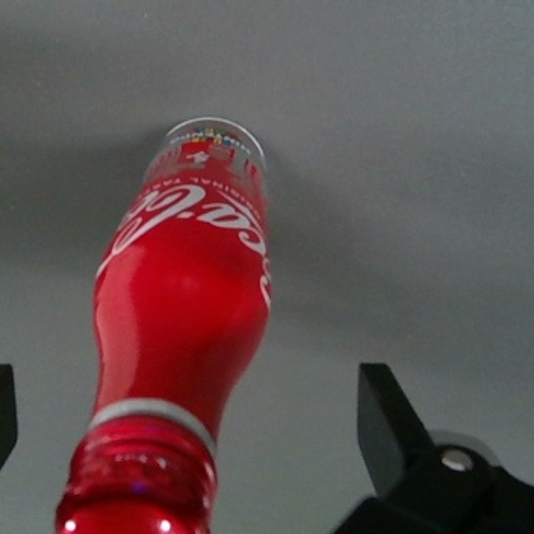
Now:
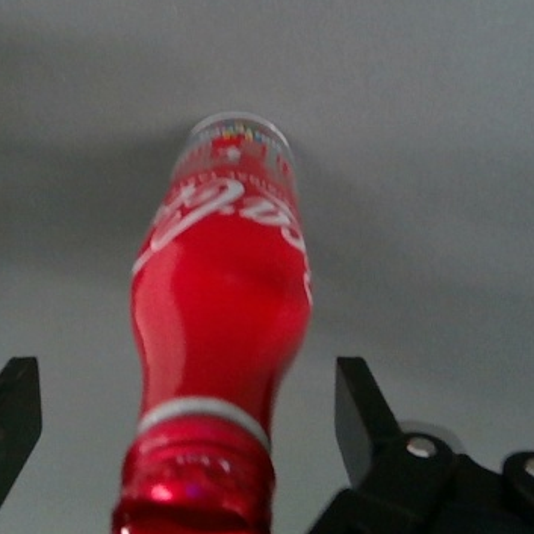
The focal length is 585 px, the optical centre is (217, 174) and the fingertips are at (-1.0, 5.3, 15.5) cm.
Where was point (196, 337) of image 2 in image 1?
[149, 339]
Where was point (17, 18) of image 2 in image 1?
out of view
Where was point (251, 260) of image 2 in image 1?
[208, 264]
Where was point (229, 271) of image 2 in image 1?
[185, 274]
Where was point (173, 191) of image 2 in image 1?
[139, 196]
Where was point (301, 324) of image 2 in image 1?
[258, 327]
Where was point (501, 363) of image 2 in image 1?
[479, 360]
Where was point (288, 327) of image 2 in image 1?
[242, 330]
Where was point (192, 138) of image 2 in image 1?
[165, 142]
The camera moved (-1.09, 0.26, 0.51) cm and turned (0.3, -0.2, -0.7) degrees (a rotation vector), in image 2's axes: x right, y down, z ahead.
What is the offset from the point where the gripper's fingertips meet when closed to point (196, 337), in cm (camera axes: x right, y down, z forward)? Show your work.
In image 1: (149, 339)
Lens distortion: small
Corrected for the turn = (149, 339) rotated by (-0.3, 0.2, 0.7) degrees = (149, 341)
Parallax in x = 149 − 196 = -47 px
Pixels from centre = 149 − 217 = -68 px
Depth = (focal length × move right − pixels from centre × move ahead) / parallax = (585 × (-1.09) − (-68) × 0.51) / (-47) = (-637.65 − (-34.68)) / (-47) = -602.97 / (-47) = 12.8 cm
Right of the camera = (x − centre x) × depth / focal length = (196 − 217) × 12.8 / 585 = -0.5 cm
Down from the camera = (y − centre y) × depth / focal length = (337 − 174) × 12.8 / 585 = 3.6 cm
Offset = (right, down, depth) − fingertips = (-0.5, 3.6, 12.8) − (-1.0, 5.3, 15.5) = (0.5, -1.7, -2.7) cm
Between the fingers? no
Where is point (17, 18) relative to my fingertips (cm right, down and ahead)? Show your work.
In image 1: out of view, so can't triangulate
Depth by eye ≈ 25.1 cm
Right of the camera = (x − centre x) × depth / focal length = (17 − 217) × 25.1 / 585 = -8.6 cm
Down from the camera = (y − centre y) × depth / focal length = (18 − 174) × 25.1 / 585 = -6.7 cm
Offset = (right, down, depth) − fingertips = (-8.6, -6.7, 25.1) − (-1.0, 5.3, 15.5) = (-7.6, -12.0, 9.6) cm
Between the fingers? no
